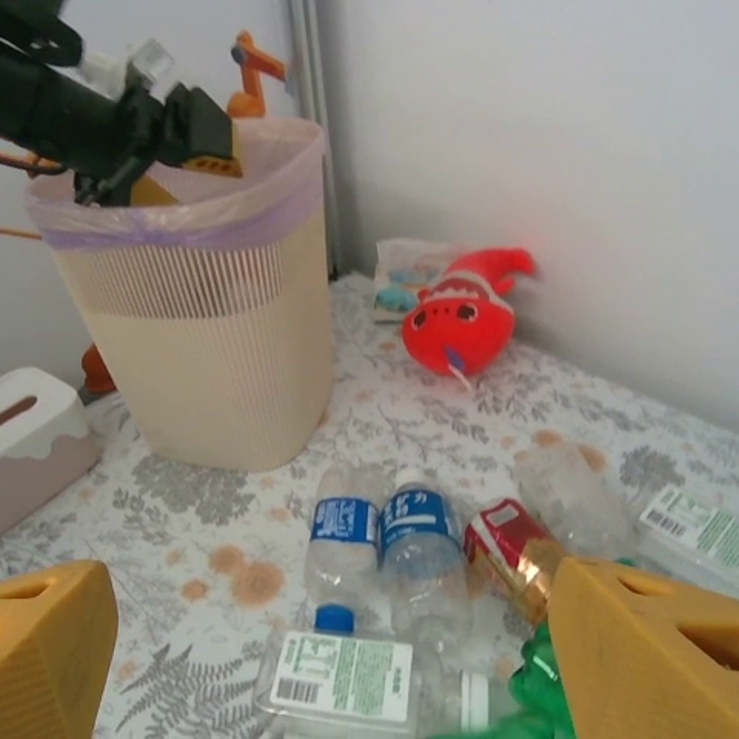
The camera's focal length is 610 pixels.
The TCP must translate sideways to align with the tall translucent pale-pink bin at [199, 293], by 11 centimetres left.
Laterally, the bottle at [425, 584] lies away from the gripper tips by 7 centimetres right.
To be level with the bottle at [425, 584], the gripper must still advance 26 centimetres.
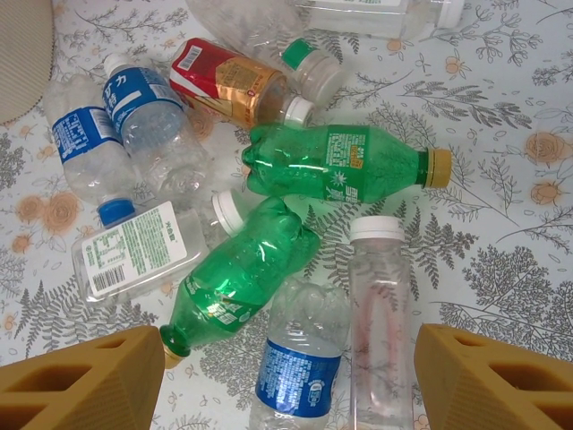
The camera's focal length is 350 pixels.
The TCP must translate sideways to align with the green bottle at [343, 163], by 4 centimetres right.
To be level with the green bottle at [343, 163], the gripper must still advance 18 centimetres.
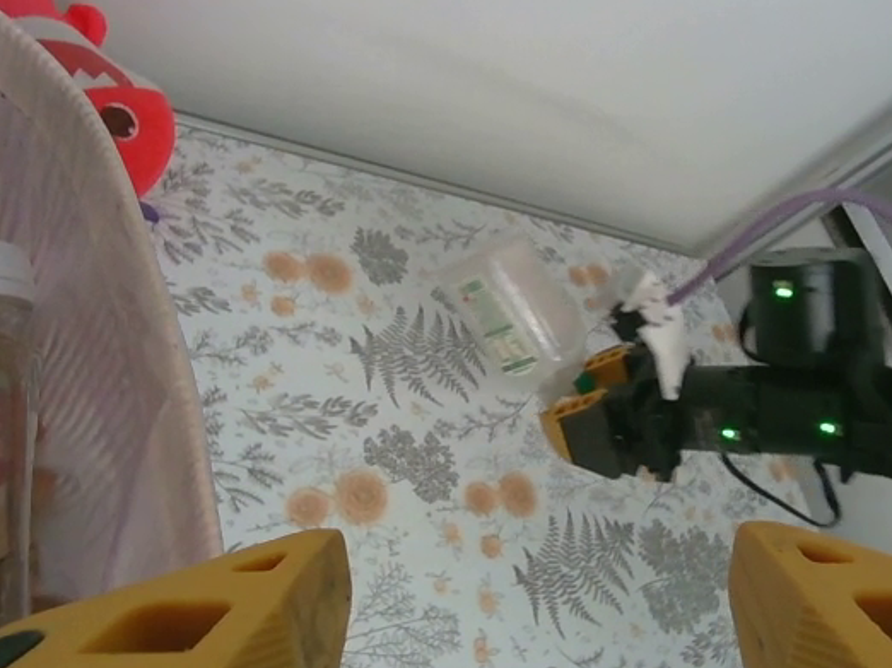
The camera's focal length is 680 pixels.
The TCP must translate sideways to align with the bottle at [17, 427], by 16 centimetres left.
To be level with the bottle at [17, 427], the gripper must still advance 10 centimetres.
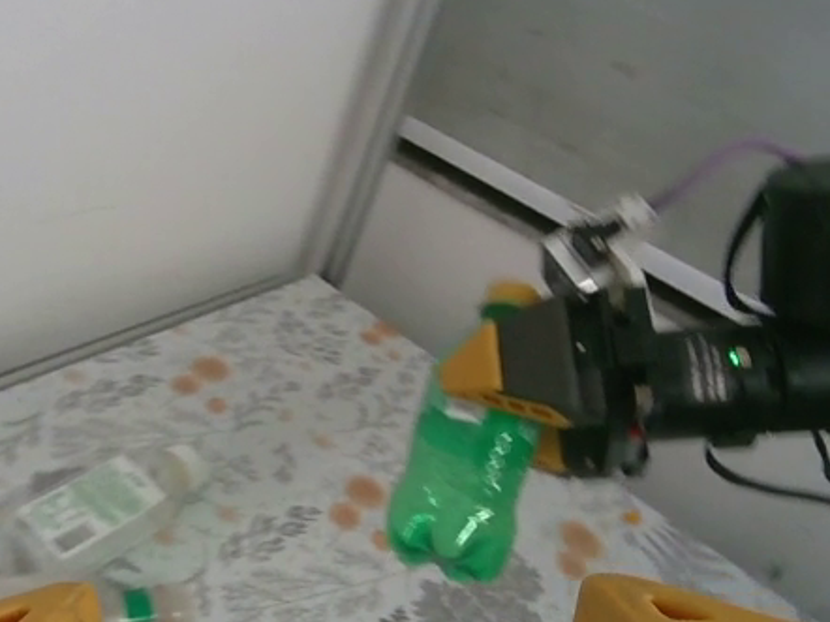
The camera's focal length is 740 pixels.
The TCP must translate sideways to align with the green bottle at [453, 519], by 6 centimetres right.
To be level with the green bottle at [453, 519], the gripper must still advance 21 centimetres.
